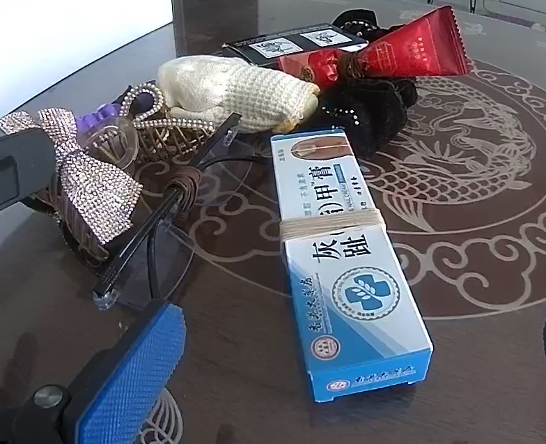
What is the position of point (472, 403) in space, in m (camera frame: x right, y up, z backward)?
(0.070, -0.070, -0.137)

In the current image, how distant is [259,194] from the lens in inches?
9.18

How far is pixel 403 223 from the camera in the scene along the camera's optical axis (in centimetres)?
21.0

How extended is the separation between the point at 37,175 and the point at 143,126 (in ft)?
0.384

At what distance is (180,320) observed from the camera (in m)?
0.116

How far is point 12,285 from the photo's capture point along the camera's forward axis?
190mm

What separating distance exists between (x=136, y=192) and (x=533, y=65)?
1.349ft

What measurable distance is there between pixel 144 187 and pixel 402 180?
5.86 inches

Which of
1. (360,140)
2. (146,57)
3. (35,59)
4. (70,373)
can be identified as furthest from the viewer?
(146,57)

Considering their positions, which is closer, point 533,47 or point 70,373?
point 70,373

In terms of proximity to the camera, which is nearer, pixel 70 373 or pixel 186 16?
pixel 70 373

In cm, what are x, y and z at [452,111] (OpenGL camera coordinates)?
(13.3, 8.2, -29.4)

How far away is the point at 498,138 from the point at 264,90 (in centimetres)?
16.6

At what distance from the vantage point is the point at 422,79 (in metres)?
0.335

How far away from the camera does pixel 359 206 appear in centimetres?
18.3

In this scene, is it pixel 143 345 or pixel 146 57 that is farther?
pixel 146 57

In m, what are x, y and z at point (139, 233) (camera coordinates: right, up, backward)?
(-0.056, -0.005, -0.175)

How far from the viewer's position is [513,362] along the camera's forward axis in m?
0.146

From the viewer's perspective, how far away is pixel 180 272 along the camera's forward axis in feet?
0.639

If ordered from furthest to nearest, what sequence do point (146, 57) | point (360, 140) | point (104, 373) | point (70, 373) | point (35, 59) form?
1. point (146, 57)
2. point (35, 59)
3. point (360, 140)
4. point (70, 373)
5. point (104, 373)

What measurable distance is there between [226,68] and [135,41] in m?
0.248

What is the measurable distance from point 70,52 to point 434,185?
0.355 m

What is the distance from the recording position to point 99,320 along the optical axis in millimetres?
176
